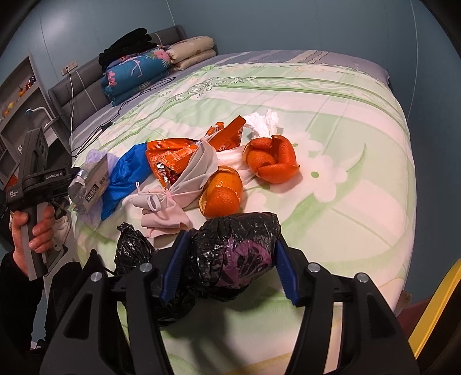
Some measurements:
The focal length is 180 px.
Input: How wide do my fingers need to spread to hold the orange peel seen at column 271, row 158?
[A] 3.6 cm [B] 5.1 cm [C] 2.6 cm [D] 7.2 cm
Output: B
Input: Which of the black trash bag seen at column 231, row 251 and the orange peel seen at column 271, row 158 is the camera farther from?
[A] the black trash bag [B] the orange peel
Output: B
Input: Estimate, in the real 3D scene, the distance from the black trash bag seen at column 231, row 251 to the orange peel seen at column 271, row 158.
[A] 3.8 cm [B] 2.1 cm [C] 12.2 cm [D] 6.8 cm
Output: C
